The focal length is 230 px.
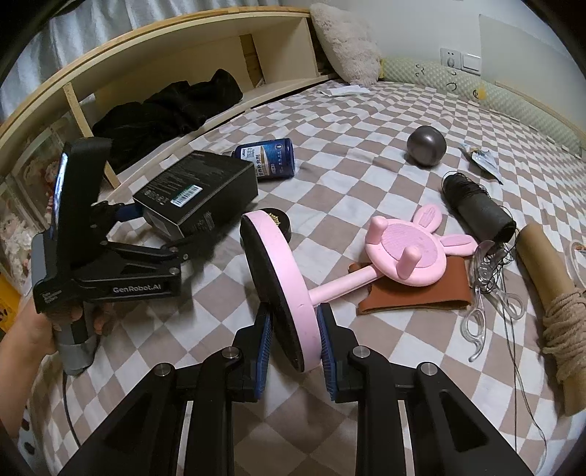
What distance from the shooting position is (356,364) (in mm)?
70

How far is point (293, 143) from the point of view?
1.089 feet

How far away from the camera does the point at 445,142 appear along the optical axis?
0.781 feet

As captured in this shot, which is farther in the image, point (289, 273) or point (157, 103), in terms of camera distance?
point (157, 103)

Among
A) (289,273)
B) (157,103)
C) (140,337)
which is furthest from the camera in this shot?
(157,103)

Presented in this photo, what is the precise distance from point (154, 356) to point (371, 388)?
6.96 inches

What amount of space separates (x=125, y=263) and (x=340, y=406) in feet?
0.564

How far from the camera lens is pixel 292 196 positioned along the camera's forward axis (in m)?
0.258

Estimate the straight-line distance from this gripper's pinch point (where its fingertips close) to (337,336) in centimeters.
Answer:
4.5

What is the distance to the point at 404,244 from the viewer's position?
161 millimetres

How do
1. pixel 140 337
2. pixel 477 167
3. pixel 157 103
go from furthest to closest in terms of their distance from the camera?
pixel 157 103, pixel 477 167, pixel 140 337

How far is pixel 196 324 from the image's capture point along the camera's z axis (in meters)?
0.170

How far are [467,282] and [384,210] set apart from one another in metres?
0.117

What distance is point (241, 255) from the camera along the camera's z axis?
212 mm

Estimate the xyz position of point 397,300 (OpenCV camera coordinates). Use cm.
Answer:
(7.8, 3.7, 15.8)

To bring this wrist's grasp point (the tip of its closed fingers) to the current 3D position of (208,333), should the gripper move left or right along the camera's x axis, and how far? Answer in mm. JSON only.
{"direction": "left", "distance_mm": 70}

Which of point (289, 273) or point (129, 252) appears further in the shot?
point (129, 252)

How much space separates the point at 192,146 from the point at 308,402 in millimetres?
460

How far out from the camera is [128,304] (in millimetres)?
181

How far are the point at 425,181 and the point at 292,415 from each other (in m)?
0.293

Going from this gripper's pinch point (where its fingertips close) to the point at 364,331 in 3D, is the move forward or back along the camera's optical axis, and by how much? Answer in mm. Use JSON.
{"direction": "forward", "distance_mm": 26}

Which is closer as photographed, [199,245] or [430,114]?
[199,245]

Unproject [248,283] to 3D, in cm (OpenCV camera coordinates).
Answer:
(-4.0, 2.7, 19.2)

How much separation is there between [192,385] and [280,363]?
9.5 centimetres

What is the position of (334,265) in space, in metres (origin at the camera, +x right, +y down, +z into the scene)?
(0.034, 0.012, 0.196)

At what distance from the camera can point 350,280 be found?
157 mm

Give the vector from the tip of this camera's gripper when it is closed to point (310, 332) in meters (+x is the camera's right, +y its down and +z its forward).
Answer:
(0.005, -0.005, -0.044)
